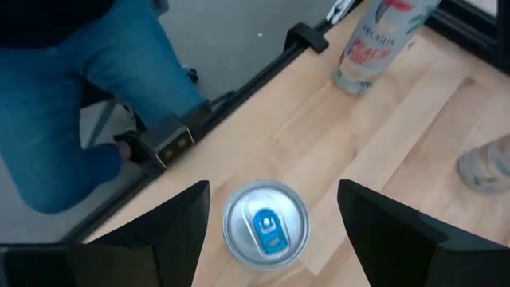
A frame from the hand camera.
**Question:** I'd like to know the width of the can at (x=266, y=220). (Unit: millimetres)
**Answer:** 52 mm

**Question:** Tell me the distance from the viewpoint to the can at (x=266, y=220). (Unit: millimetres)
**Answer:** 149 mm

